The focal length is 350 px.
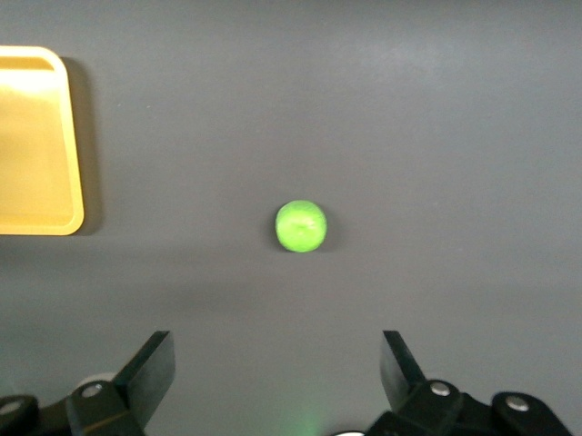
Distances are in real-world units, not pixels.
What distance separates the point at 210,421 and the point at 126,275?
30.7 cm

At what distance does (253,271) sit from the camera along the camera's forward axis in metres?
0.57

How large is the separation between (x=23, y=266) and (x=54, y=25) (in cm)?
37.6

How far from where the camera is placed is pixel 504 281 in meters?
0.57

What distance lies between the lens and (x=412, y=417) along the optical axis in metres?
0.09

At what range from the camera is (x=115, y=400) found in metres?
0.10

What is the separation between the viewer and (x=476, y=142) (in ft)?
1.71

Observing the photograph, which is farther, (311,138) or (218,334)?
(218,334)

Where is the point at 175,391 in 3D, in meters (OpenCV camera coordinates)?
(-0.208, 0.305, 0.619)

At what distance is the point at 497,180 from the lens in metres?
0.53

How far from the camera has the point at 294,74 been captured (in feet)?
1.66

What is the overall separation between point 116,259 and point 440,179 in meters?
0.53

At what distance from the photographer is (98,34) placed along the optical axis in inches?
19.55

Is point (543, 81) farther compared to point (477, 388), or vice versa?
point (477, 388)

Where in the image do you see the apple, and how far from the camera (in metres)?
(302, 227), 0.482 metres

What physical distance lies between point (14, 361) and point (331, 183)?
0.63 metres

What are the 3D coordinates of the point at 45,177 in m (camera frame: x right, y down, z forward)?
(-0.383, -0.065, 0.539)

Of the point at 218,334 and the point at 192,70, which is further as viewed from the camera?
the point at 218,334
